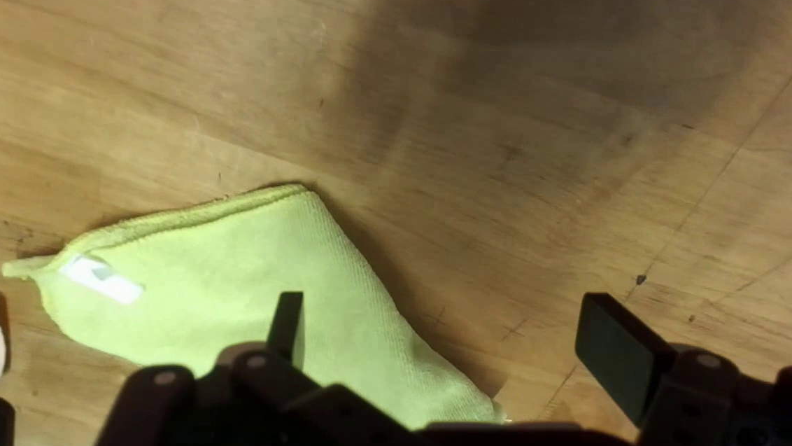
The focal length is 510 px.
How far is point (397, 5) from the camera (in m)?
0.216
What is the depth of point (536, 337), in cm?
29.5
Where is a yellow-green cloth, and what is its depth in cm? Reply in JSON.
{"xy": [212, 255], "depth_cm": 25.7}
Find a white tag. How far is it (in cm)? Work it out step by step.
Position in the image: (84, 269)
Opposite edges: (67, 262), (139, 295)
Size in the image = sqrt((139 - 67)^2 + (295 - 262)^2) = 79 px
True size ≈ 3.8 cm
Depth = focal length * true size / size in the image = 510 * 3.8 / 79 = 24.5 cm
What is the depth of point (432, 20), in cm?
21.8
